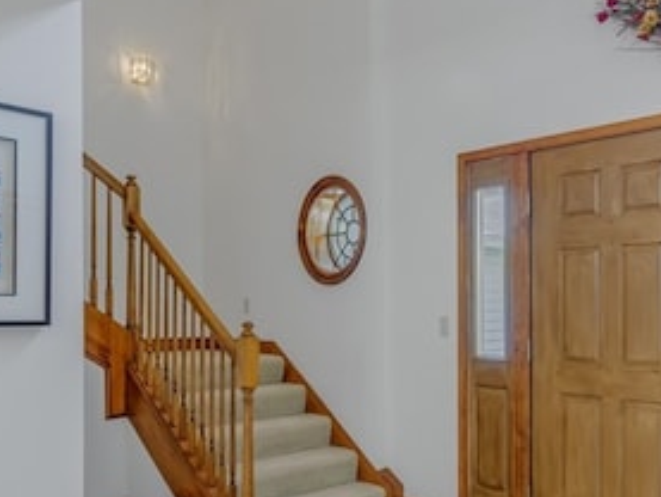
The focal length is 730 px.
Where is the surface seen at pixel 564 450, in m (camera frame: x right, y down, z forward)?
(1.17, 1.01, 3.43)

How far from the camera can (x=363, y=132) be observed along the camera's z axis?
15.2ft

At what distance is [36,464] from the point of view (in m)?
2.73

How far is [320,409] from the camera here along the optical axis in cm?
481

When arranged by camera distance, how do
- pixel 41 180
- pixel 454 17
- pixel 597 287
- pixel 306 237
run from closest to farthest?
pixel 41 180 < pixel 597 287 < pixel 454 17 < pixel 306 237

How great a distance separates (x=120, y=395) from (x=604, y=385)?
8.51 ft

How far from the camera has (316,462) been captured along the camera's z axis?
14.1 ft

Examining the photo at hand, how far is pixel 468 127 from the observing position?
3999 millimetres

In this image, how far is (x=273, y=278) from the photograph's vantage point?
17.6ft

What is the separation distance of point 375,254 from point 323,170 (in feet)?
2.55

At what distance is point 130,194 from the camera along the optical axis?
4.19 m

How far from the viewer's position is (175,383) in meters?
4.04

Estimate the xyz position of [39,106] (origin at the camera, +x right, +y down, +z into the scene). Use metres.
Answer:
(-1.01, -0.49, 2.84)

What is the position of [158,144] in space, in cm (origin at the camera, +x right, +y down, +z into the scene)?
(-126, -76, 590)

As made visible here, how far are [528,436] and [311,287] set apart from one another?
76.6 inches

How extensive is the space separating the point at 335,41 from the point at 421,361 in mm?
2170

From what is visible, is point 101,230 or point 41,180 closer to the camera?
point 41,180

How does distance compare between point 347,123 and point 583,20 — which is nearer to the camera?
point 583,20

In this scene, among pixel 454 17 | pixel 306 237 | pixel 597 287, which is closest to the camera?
pixel 597 287

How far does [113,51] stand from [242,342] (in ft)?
9.63

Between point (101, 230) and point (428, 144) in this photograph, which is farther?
point (101, 230)

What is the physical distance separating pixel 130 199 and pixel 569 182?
233cm

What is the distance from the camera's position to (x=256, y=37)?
5.63 m
